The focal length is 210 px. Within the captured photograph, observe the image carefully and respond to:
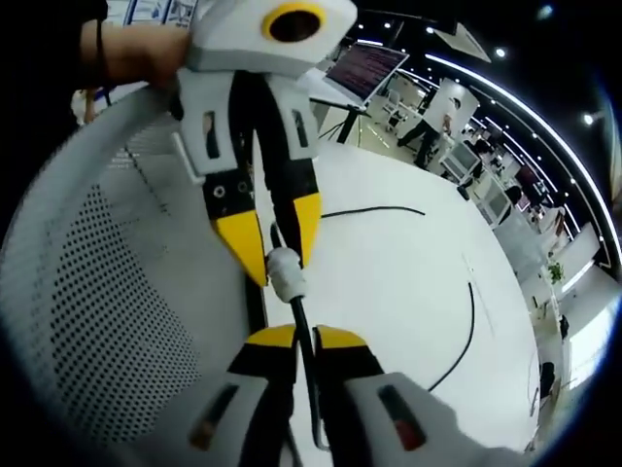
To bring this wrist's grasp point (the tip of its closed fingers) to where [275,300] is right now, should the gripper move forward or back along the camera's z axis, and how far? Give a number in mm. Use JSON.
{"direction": "forward", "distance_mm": 130}

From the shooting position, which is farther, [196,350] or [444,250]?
[444,250]

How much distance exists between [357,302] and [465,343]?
294 millimetres

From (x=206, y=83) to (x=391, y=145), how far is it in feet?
14.173

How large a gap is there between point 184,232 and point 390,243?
0.380 m

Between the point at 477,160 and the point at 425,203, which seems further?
the point at 477,160

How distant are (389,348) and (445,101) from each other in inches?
170.13

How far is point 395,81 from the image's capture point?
4316 millimetres

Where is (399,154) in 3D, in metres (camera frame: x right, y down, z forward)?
(1.716, -1.584, 3.475)

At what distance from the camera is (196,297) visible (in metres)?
0.221

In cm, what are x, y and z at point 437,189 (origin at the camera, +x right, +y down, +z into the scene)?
(54.3, -20.2, 74.3)

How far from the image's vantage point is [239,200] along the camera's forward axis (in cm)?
9.6

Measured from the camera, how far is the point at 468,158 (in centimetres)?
205.8

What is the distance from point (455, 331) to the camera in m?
0.317

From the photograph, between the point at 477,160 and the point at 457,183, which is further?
the point at 457,183

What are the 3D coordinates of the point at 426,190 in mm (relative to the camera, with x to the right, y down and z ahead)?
(434, -174, 674)

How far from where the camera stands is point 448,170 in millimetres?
2427

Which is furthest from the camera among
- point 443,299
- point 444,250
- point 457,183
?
point 457,183

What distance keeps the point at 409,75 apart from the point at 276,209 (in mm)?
6805

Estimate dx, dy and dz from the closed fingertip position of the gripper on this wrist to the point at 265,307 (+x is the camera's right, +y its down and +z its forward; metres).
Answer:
(-0.061, 0.029, 0.120)

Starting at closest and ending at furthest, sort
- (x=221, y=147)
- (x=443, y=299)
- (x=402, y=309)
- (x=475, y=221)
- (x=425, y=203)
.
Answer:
(x=221, y=147)
(x=402, y=309)
(x=443, y=299)
(x=425, y=203)
(x=475, y=221)

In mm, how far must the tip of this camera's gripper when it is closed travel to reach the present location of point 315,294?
157

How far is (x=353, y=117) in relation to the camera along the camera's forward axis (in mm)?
724

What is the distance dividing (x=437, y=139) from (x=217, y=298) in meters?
4.209

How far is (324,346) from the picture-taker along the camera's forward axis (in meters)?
0.087

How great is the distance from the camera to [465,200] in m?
0.850

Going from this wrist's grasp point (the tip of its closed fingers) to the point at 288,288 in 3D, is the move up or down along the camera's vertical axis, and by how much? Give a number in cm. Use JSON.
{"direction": "up", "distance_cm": 3.4}
